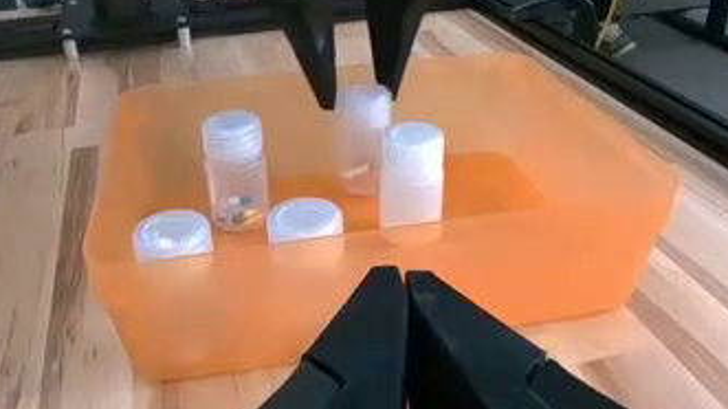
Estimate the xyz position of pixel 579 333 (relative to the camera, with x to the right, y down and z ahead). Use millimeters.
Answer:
(98, 59, 331)

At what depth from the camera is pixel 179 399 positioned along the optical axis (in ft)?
0.982

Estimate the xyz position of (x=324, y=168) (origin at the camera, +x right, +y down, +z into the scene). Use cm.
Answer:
(-2.6, -2.4, 45.9)

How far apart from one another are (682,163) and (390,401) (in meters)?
0.449

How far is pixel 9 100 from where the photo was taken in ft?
1.903

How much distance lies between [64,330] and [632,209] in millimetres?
265

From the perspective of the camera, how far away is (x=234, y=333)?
0.298 m

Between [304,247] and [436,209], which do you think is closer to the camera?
[304,247]

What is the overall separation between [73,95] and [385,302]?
56.4 centimetres

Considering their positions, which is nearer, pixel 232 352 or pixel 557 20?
pixel 232 352

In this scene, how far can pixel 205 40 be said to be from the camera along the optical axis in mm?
702

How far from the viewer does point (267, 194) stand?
1.315 feet

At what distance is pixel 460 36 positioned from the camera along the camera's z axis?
705 millimetres

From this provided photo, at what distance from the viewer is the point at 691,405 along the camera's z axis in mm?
294

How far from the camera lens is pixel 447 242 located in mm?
294

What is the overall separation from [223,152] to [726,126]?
1.087ft

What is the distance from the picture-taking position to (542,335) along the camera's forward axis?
1.084 feet

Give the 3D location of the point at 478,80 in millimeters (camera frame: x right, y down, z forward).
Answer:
(72, -79, 454)

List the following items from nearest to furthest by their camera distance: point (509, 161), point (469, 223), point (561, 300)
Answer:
1. point (469, 223)
2. point (561, 300)
3. point (509, 161)

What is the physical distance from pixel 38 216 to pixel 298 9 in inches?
7.92

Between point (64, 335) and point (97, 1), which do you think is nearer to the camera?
point (64, 335)

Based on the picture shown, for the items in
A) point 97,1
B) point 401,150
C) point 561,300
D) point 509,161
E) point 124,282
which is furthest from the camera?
point 97,1

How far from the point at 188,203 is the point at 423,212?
146 mm
